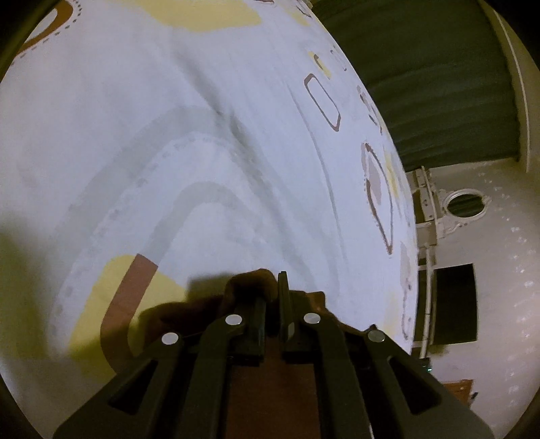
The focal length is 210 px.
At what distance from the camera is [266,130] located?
0.168 m

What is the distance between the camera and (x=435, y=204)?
205.2cm

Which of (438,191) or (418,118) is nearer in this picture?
(418,118)

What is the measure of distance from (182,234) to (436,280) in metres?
2.289

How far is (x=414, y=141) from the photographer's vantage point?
211.0 cm

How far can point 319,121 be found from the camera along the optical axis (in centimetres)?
25.7

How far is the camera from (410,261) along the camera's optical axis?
0.735 meters

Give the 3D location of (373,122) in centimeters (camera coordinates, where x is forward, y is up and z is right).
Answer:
(68.5, 42.3, 40.9)

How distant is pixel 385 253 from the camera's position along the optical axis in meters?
0.400

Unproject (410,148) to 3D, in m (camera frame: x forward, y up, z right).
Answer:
(2.211, 1.064, 1.877)

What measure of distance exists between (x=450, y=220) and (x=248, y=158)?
2807mm

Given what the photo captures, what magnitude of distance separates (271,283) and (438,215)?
2760mm

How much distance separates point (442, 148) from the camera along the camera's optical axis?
1.964 metres

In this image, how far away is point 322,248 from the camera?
0.655 feet

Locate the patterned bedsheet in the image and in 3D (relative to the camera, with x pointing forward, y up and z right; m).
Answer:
(209, 142), at (0.123, 0.055, -0.041)

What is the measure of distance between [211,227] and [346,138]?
1.049ft

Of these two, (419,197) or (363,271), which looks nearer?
(363,271)

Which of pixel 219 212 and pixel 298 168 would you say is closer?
pixel 219 212
